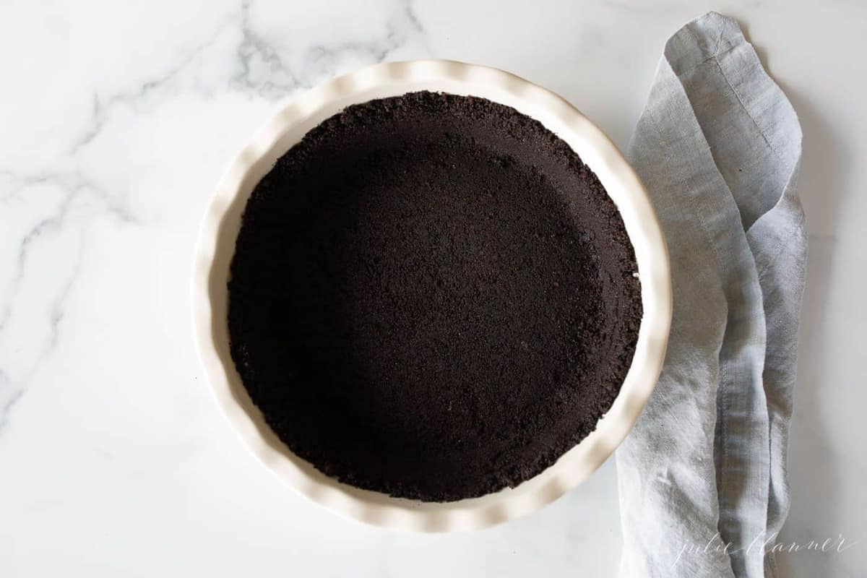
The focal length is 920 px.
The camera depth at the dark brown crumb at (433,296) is 544 mm.
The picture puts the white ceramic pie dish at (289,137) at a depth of 510 mm.
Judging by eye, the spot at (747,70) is 566 mm from the camera.
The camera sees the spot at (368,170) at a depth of 551 mm.
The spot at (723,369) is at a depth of 557 mm.
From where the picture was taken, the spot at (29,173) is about 566 mm away.
